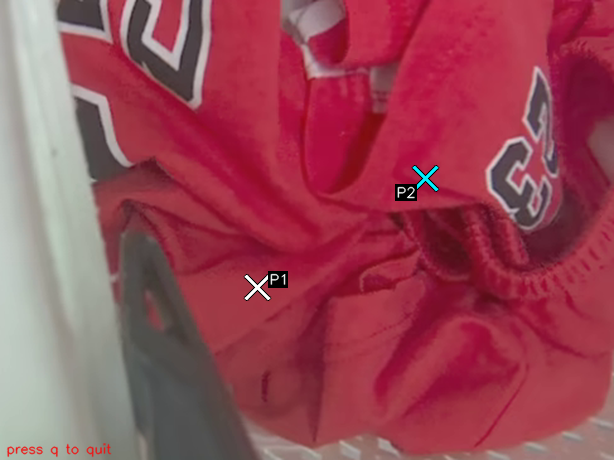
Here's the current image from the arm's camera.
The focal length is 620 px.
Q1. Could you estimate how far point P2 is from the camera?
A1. Approximately 0.202 metres

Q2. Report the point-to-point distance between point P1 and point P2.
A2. Approximately 0.060 metres

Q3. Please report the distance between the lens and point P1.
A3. Approximately 0.191 metres

